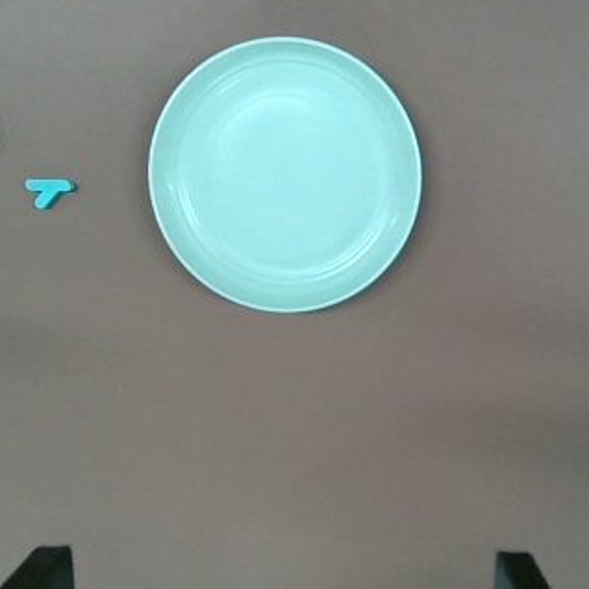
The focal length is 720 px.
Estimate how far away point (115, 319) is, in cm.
57.9
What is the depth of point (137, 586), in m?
0.640
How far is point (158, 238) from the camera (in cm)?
56.2
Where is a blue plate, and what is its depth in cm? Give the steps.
Location: (286, 154)
Edges: (224, 53), (346, 296)
Size in pixels = sqrt((346 - 224)^2 + (296 - 53)^2) = 272 px
Real size ≈ 19.7 cm
Depth = focal length * real size / size in pixels = 720 * 19.7 / 272 = 52.1 cm
